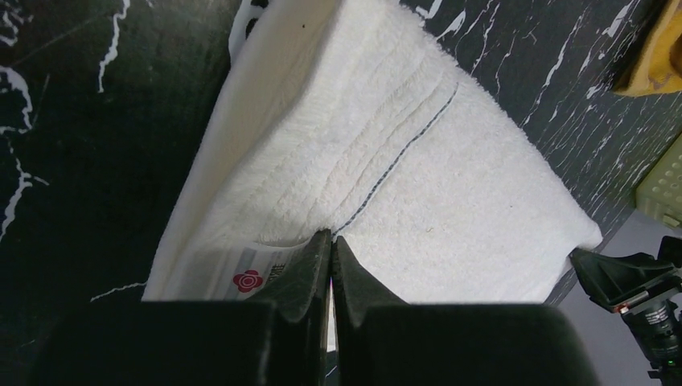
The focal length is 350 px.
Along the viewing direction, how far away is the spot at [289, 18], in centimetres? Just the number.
9.3
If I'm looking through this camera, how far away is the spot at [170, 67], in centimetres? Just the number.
8.3
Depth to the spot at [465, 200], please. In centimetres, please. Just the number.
20.6
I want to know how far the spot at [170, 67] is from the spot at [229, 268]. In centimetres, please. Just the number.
6.6
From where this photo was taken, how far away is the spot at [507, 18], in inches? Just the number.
5.8
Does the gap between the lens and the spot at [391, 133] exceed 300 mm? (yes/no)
no
